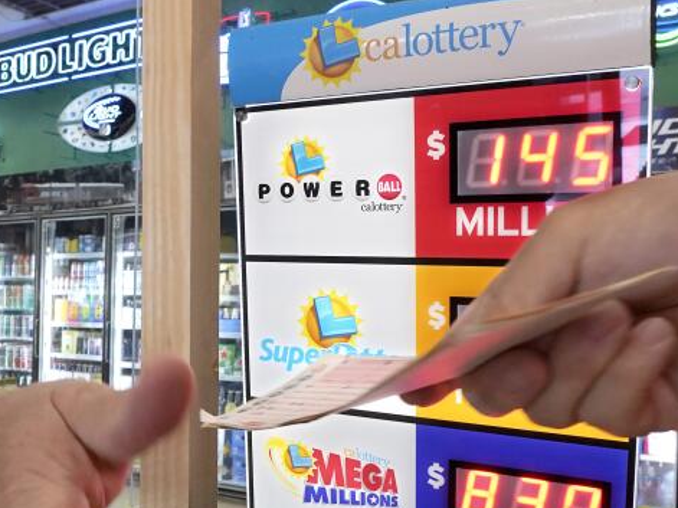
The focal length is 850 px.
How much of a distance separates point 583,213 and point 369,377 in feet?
1.01

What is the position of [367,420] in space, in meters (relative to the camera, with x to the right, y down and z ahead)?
(0.03, 0.22, 1.10)

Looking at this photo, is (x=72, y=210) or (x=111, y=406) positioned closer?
(x=111, y=406)

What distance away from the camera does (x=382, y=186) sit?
1.10m

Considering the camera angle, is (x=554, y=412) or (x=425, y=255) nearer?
(x=554, y=412)

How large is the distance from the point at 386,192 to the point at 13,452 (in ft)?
2.38

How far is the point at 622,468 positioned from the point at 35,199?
7359mm

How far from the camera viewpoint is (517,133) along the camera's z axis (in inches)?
40.9

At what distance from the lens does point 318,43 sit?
1215mm

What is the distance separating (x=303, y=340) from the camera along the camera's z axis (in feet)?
3.72

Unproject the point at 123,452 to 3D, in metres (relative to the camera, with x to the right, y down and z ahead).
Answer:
(-0.12, 0.11, 0.44)

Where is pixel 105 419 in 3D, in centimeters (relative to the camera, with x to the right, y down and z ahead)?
(-13, 9, 45)

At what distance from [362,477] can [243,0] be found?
95 centimetres

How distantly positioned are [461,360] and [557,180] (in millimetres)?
470

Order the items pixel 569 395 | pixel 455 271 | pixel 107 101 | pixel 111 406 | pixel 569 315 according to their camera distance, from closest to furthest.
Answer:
1. pixel 111 406
2. pixel 569 315
3. pixel 569 395
4. pixel 455 271
5. pixel 107 101

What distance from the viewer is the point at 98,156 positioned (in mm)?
7499

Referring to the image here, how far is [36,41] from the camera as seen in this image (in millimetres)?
7691

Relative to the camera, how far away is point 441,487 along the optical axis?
1052 mm

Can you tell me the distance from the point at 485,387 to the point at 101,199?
6852mm

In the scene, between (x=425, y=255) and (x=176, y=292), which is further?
(x=425, y=255)

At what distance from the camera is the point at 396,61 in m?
1.17

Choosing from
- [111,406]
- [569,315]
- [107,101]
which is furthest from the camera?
[107,101]

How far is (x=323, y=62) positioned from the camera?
3.96 feet
